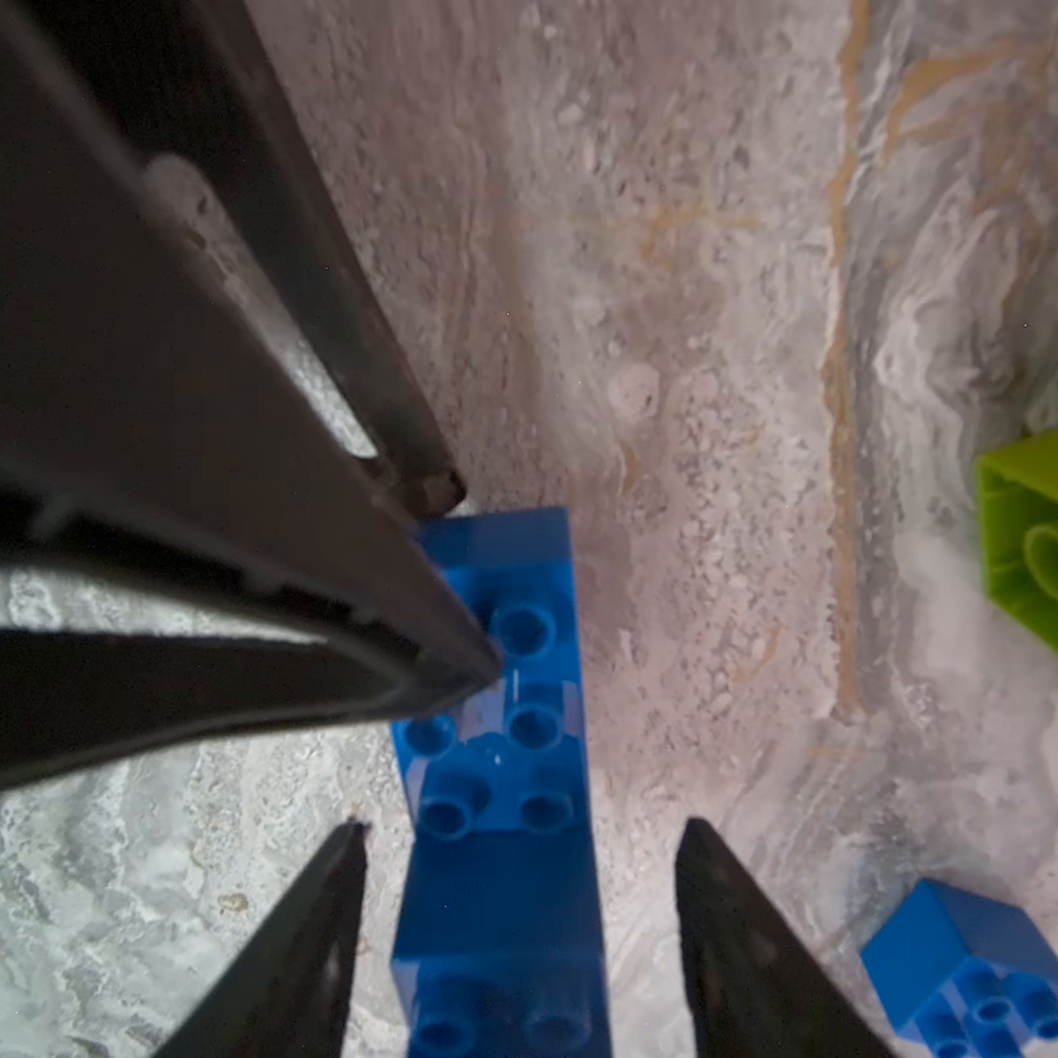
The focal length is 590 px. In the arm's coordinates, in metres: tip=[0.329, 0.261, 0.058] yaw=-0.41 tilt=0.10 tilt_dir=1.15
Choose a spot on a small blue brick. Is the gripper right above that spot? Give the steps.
Small blue brick: pixel (973, 986)
Going straight down, the gripper lands at: (516, 856)
Error right in the picture ≈ 0.109 m
Error up in the picture ≈ -0.065 m
Picture right, in the arm's axes = (cos(yaw), sin(yaw)) = (cos(-0.41), sin(-0.41)) = (0.917, -0.399)
Picture up, in the arm's axes = (-sin(yaw), cos(yaw)) = (0.399, 0.917)
Move = error right × picture right + error up × picture up = 0.109 × (0.917, -0.399) + (-0.065) × (0.399, 0.917) = (0.074, -0.103) m
New position = tip + move = (0.329, 0.261) + (0.074, -0.103) = (0.403, 0.158) m
Distance to move = √(0.074² + (-0.103)²) = 0.127 m
Lined up (within 0.02 m)? 0.127 ≥ 0.02, so no
